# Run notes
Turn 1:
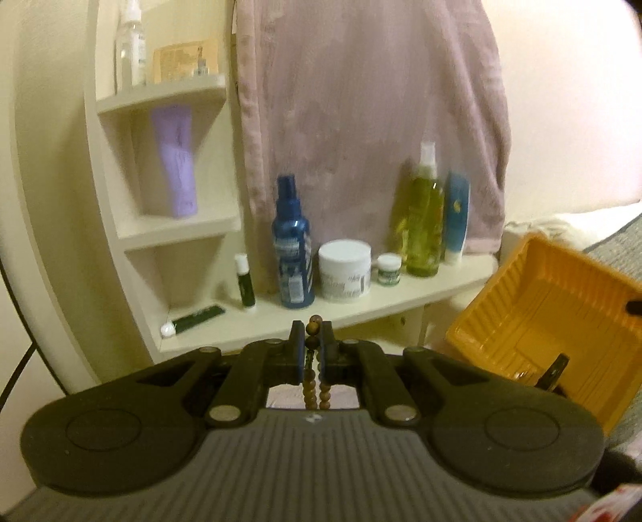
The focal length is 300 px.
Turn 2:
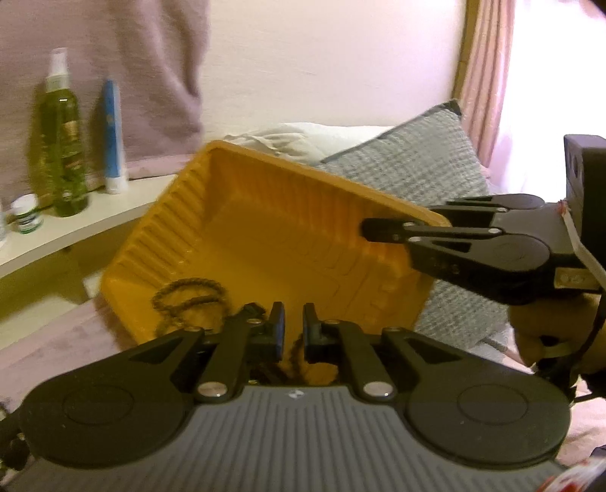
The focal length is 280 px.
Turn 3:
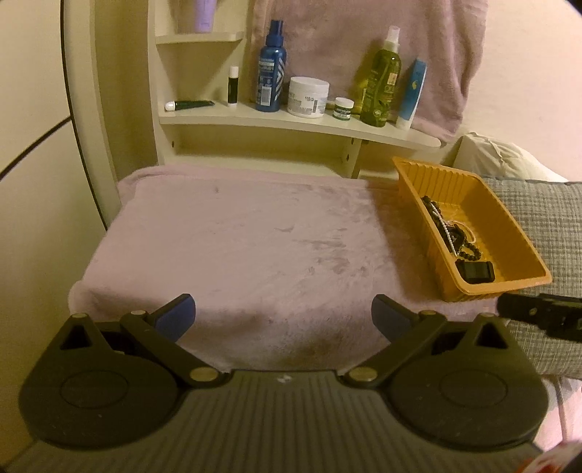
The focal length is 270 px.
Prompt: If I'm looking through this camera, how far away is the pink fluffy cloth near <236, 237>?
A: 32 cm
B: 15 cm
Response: A: 32 cm

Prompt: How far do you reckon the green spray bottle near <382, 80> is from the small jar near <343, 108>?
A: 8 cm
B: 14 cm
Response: A: 8 cm

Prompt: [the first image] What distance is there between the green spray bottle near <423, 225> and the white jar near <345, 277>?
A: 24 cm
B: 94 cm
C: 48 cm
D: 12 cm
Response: D: 12 cm

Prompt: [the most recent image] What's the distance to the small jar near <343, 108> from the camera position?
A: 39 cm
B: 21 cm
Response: A: 39 cm

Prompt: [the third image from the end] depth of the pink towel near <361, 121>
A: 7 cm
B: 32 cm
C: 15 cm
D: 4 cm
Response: B: 32 cm

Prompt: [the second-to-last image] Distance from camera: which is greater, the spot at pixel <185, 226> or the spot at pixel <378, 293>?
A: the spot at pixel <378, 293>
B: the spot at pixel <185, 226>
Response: B: the spot at pixel <185, 226>

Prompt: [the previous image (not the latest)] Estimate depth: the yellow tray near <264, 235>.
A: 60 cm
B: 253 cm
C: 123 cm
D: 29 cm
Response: D: 29 cm

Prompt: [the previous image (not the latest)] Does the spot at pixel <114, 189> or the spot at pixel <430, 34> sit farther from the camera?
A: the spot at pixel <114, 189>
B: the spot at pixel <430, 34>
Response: B: the spot at pixel <430, 34>

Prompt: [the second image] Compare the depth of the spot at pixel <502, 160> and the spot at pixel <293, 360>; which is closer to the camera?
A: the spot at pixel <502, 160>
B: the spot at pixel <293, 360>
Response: B: the spot at pixel <293, 360>

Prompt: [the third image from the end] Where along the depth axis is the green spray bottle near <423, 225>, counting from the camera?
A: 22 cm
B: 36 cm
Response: B: 36 cm

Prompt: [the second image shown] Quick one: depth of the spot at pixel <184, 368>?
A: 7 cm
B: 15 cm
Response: A: 7 cm

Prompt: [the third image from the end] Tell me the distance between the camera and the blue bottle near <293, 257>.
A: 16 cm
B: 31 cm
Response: B: 31 cm

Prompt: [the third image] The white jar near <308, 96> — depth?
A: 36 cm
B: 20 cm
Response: A: 36 cm

